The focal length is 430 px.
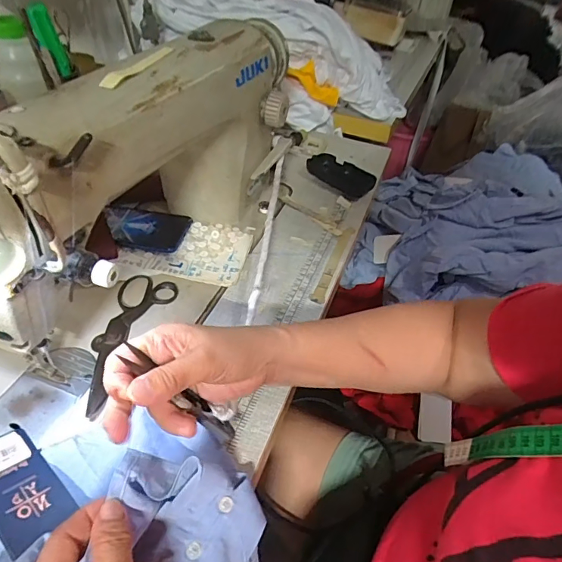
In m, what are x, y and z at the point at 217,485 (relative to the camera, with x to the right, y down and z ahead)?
(-0.045, 0.145, 0.304)

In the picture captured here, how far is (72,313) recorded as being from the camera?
45.8 centimetres

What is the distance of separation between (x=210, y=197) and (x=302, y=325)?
26.0 centimetres

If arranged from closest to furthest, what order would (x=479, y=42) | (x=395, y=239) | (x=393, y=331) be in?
(x=393, y=331) < (x=395, y=239) < (x=479, y=42)

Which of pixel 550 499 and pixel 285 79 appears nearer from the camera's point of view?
pixel 550 499

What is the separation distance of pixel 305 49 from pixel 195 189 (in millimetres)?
421

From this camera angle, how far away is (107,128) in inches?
12.72

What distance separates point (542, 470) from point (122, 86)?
15.56 inches

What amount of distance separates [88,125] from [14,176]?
3.78 inches

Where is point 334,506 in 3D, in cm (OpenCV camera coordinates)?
(6.0, 25.1, 47.9)

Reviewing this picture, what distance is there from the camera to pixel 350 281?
0.73m

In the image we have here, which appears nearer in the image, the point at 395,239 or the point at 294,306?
the point at 294,306

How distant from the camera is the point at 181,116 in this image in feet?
1.32

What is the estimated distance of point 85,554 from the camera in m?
0.25

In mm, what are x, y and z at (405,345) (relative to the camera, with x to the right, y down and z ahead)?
(108, 56, 372)

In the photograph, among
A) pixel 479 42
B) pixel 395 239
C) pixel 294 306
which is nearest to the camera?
pixel 294 306

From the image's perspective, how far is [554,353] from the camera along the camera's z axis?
0.29m

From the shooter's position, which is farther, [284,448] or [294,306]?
[284,448]

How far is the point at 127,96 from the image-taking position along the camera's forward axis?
344 millimetres

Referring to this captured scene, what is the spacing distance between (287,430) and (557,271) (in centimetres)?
45.7

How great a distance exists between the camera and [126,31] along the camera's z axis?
763 mm

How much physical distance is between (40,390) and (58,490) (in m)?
0.10

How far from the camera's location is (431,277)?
62.6cm
